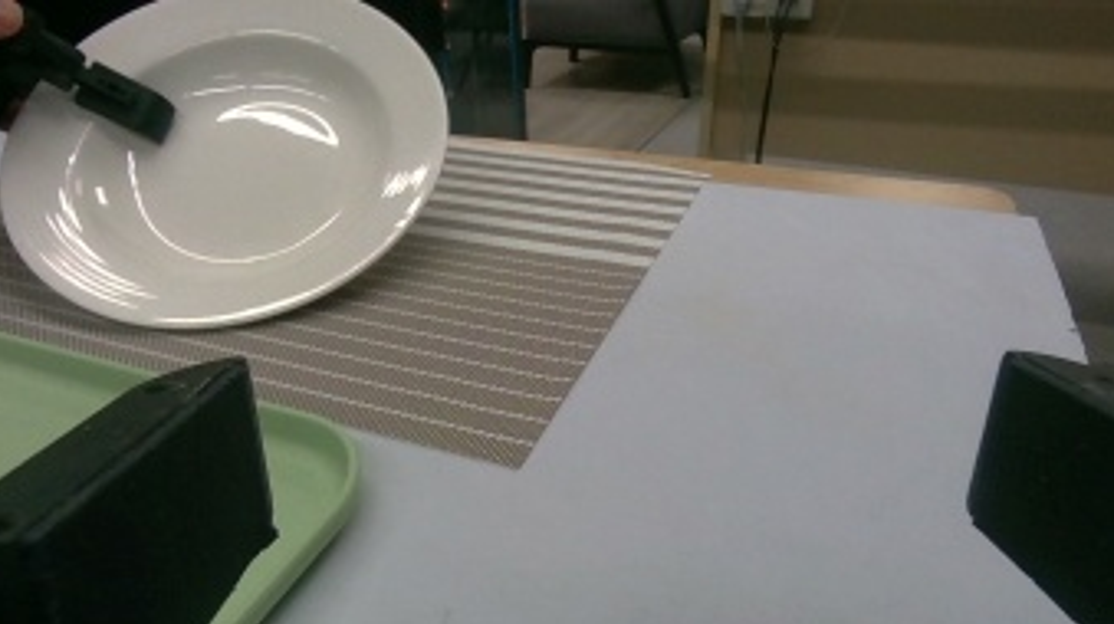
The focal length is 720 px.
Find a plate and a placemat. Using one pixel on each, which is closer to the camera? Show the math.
Plate: at (231, 162), depth: about 35.9 cm
Placemat: at (530, 310), depth: about 31.9 cm
Comparison: 31.9 < 35.9
Closer to the camera: placemat
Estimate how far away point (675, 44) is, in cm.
309.5
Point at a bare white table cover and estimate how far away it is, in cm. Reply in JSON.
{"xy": [790, 494], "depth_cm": 22.3}
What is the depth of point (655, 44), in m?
3.082
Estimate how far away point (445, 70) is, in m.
1.656
